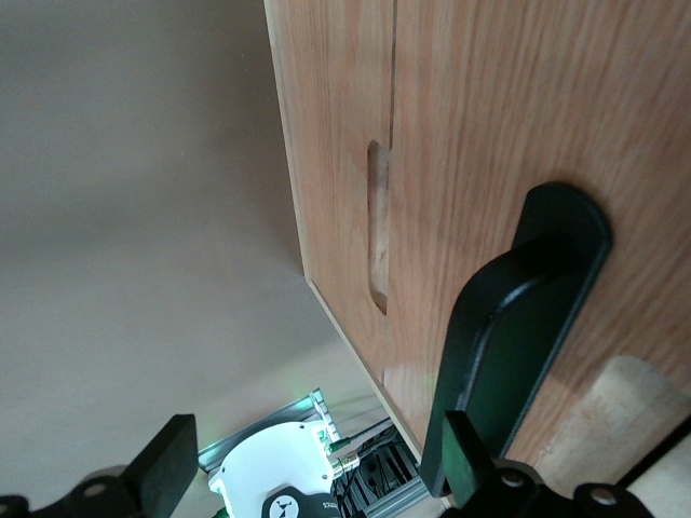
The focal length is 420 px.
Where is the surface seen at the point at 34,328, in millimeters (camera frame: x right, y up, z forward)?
(-266, -53, 351)

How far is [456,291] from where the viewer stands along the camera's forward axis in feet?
0.632

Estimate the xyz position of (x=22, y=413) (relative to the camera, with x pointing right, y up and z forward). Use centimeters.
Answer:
(-31.2, -14.2, 39.8)

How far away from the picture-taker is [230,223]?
37.9 centimetres

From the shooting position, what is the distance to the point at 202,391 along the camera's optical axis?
0.498m

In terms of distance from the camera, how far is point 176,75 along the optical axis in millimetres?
289

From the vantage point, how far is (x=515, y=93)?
0.123 meters

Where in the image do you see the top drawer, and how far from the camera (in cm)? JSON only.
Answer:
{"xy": [486, 130], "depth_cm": 14.0}

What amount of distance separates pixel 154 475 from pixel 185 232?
10.95 inches

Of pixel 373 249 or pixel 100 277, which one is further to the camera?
pixel 100 277

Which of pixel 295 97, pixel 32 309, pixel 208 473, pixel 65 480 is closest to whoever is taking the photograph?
pixel 295 97

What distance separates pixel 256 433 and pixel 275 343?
182 millimetres

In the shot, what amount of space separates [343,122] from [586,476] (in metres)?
0.204

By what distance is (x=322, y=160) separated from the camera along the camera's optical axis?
0.963 ft

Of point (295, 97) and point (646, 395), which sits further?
point (295, 97)

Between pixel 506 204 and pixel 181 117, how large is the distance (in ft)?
0.841

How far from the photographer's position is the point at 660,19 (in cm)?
8.5

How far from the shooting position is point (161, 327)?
0.412 metres
